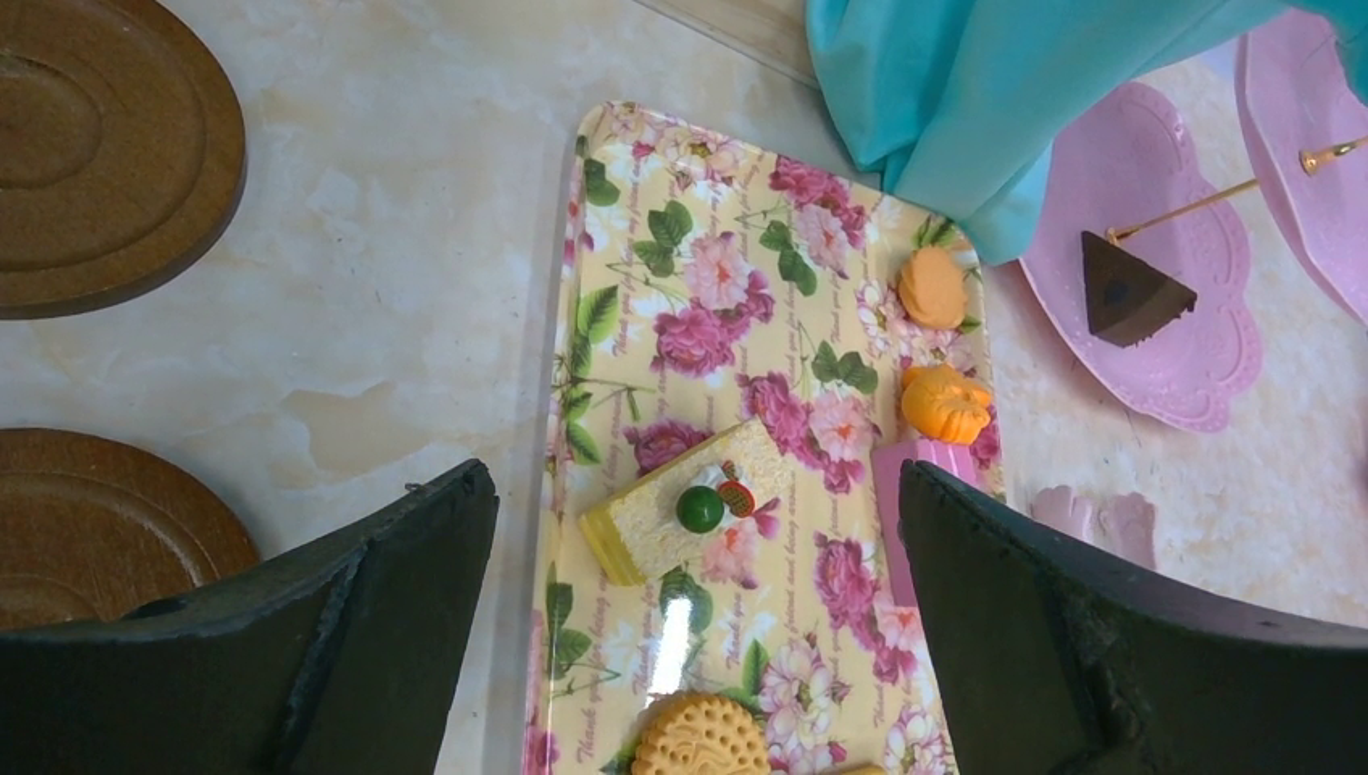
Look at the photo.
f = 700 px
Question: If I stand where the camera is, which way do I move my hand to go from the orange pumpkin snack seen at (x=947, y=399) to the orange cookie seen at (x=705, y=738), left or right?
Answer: Left

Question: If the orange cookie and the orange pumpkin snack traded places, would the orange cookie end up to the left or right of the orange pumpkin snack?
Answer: Right

